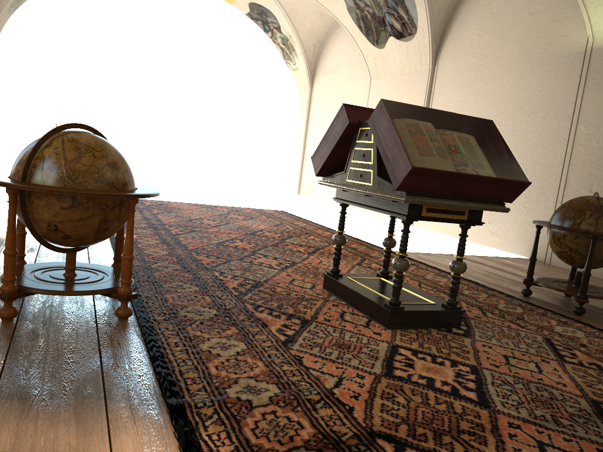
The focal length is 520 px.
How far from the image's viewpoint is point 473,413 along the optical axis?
307 cm

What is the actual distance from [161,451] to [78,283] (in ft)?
6.74

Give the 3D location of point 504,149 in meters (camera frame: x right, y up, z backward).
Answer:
(1.82, 0.78, -4.68)

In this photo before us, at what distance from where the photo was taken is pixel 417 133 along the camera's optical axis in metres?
4.31

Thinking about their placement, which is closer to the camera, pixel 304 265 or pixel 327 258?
pixel 304 265

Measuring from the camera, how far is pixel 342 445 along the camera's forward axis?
2552 mm

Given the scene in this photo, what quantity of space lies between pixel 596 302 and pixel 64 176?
6.63 meters

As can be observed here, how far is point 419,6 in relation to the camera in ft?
43.1

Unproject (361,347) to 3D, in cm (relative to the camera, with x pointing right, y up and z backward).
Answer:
(46, -85, -399)

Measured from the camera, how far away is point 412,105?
455cm

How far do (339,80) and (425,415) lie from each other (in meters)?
17.1

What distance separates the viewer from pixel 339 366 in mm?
3546

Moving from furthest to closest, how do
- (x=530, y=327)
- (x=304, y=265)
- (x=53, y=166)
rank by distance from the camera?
(x=304, y=265) → (x=530, y=327) → (x=53, y=166)

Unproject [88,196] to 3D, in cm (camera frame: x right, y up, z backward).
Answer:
(-152, 28, -372)

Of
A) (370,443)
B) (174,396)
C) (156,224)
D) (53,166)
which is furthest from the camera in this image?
(156,224)

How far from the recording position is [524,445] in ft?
9.09

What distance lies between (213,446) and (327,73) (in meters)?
18.8

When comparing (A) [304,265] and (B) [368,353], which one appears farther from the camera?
(A) [304,265]

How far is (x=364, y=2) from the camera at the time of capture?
1481 cm

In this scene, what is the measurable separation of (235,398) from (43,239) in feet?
6.67

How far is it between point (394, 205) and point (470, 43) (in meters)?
9.74

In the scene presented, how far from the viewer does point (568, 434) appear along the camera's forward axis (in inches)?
117

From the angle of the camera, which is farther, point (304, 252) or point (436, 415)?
point (304, 252)
